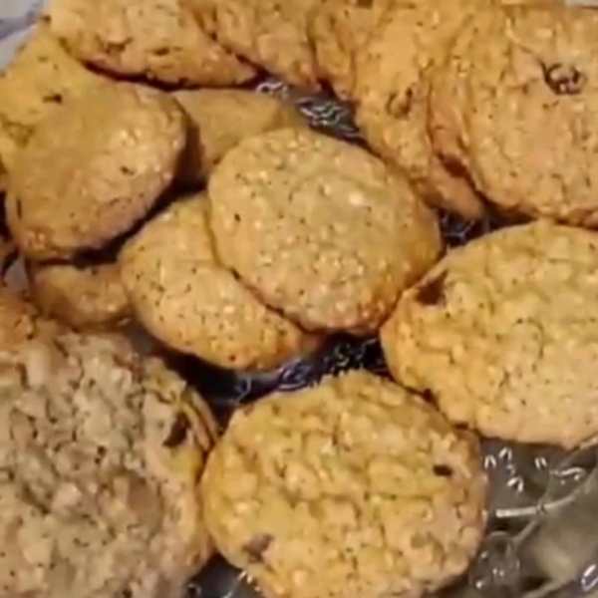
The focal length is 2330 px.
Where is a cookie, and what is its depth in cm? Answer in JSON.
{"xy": [320, 228], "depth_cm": 64.8}
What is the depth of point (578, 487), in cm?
63.3
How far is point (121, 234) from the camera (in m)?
0.663
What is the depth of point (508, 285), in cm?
64.4
